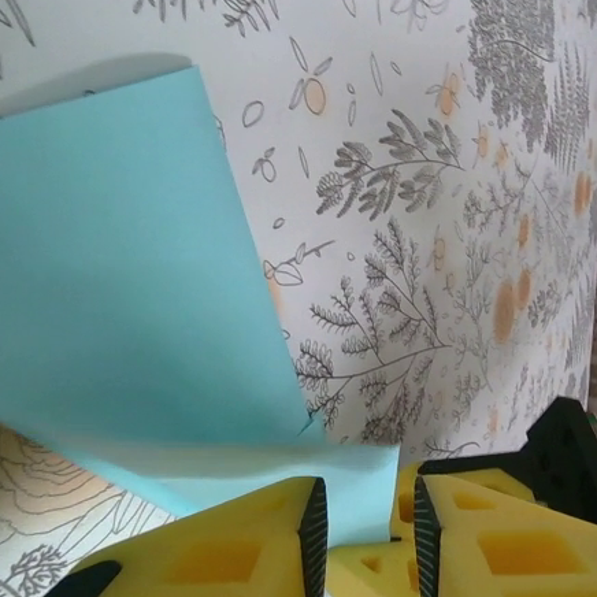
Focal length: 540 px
Input: fingertips to the paper seen at column 97, row 275, full move in tool frame pls
[cm]
Output: 5.0 to the left, 3.4 up, 2.0 forward
